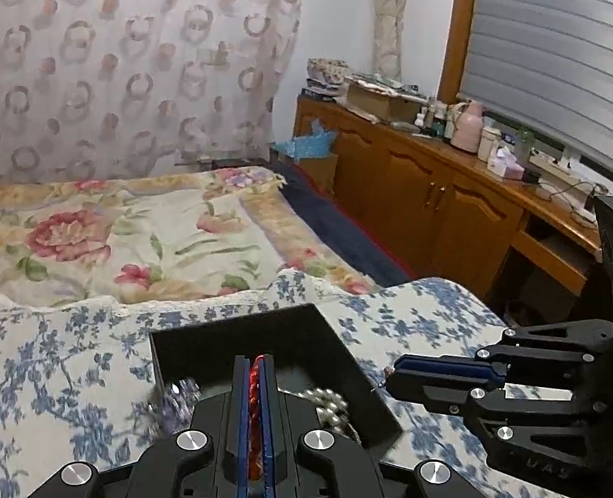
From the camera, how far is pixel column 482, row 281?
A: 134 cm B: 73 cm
A
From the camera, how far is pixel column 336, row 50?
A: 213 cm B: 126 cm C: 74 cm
A
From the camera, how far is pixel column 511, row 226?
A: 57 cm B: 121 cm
B
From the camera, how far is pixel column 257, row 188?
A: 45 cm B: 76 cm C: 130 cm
C
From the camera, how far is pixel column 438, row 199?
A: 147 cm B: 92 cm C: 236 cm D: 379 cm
A
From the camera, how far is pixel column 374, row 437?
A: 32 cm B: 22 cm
B
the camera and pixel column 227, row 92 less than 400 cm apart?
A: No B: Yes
B
